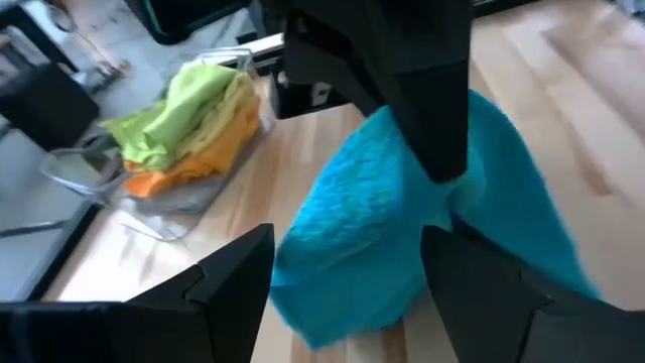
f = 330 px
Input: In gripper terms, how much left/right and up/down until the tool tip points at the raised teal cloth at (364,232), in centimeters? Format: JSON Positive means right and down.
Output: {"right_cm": 0.1, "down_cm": -1.1}
